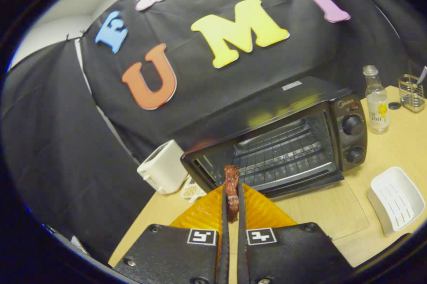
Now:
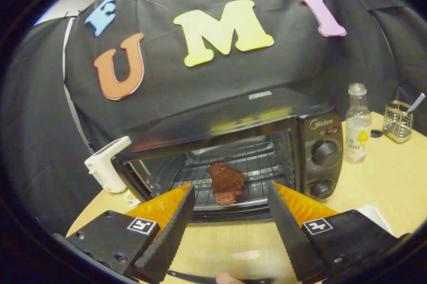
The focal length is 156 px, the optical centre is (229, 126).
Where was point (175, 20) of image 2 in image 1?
[192, 27]
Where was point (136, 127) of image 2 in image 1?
[179, 130]
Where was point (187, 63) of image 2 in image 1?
[216, 65]
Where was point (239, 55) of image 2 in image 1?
[261, 51]
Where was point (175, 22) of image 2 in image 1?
[193, 29]
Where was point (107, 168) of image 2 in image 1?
[161, 172]
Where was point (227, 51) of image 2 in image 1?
[250, 49]
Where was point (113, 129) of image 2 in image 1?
[155, 136]
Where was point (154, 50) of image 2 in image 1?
[181, 58]
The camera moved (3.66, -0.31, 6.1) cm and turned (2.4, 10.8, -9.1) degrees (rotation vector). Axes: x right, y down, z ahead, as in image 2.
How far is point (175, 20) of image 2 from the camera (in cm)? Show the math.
Same point in image 1: (192, 27)
Lens distortion: too large to triangulate
Depth by eye ≈ 46.6 cm
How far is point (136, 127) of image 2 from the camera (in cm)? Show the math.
Same point in image 1: (179, 130)
Lens distortion: too large to triangulate
Depth by eye ≈ 57.9 cm
